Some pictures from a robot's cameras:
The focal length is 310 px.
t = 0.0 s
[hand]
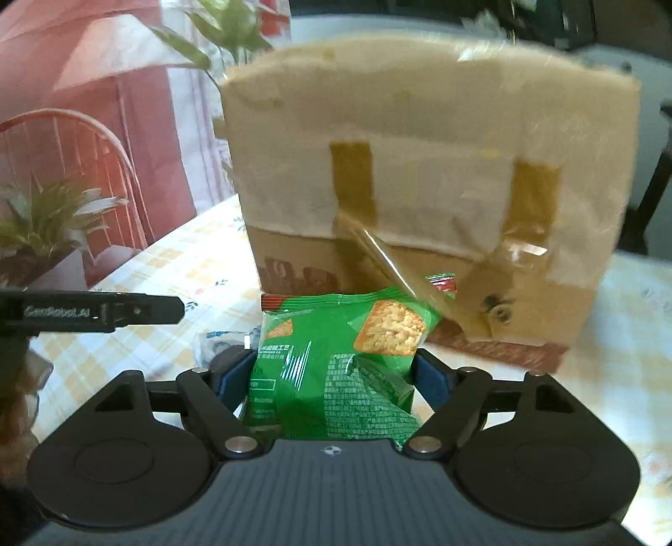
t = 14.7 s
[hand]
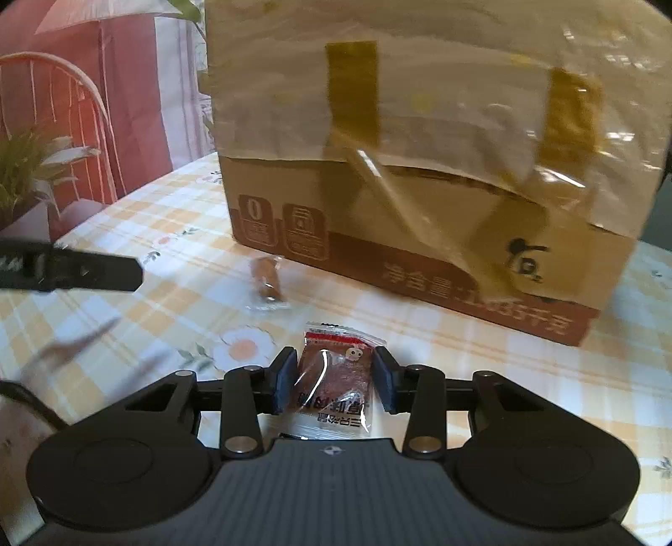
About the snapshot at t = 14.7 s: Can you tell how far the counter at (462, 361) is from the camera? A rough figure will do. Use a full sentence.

Seen from the camera, the counter at (462, 361) lies at a depth of 16 centimetres.

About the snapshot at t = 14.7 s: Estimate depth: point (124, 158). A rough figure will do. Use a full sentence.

Point (124, 158) lies at roughly 41 centimetres from the camera.

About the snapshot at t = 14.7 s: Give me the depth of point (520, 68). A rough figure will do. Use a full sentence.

In camera coordinates, point (520, 68) has a depth of 10 centimetres.

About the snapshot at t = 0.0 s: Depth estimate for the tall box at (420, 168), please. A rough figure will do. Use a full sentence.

Looking through the camera, the tall box at (420, 168) is about 16 centimetres away.

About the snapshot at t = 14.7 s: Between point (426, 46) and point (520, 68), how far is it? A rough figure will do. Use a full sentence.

Between point (520, 68) and point (426, 46), the distance is 4 centimetres.

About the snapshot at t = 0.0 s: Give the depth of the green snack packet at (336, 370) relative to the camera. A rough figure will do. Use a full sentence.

Along the camera's viewing axis, the green snack packet at (336, 370) is 11 centimetres out.

